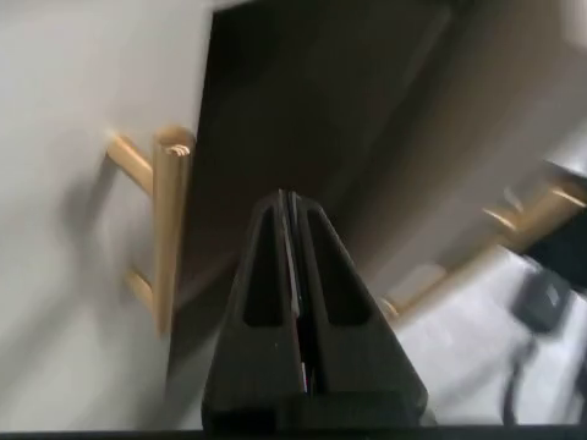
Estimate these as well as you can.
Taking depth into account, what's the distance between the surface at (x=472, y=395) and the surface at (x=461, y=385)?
0.028 m.
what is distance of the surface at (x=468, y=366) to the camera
0.937 m.
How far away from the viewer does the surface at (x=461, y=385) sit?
0.906 m.
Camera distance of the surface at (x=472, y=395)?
0.899 m.
